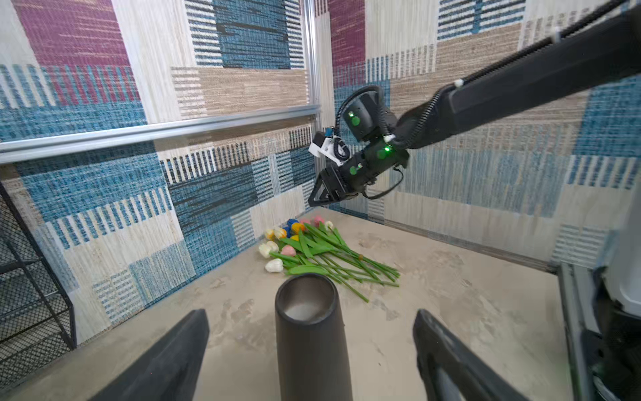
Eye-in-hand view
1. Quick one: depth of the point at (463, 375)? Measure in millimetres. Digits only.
66
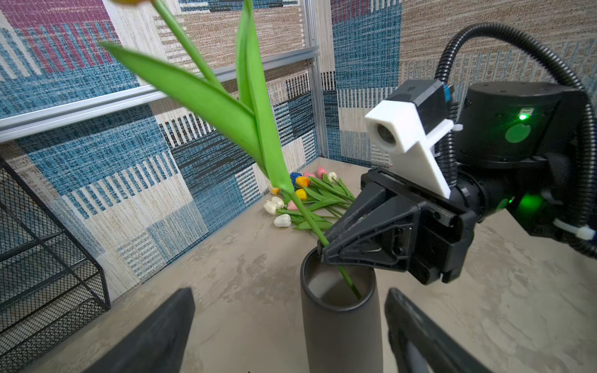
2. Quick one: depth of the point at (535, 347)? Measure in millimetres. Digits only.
285
